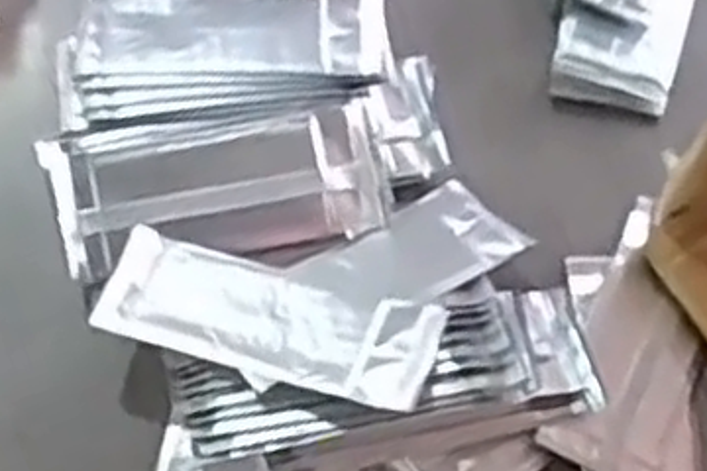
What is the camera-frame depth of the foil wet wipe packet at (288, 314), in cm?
46.3
